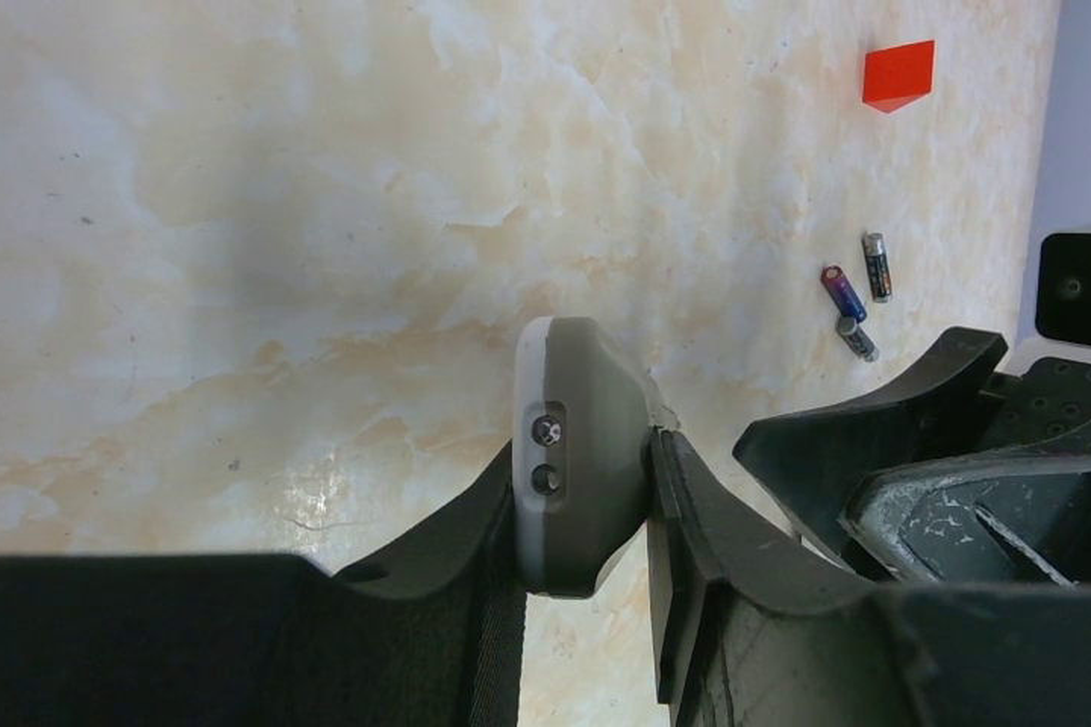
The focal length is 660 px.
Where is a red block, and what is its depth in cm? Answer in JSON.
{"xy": [896, 71], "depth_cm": 33.2}
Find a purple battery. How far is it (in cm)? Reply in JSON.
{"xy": [838, 287], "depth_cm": 33.7}
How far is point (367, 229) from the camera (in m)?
0.16
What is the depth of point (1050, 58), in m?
0.62
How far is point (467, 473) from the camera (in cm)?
19.2
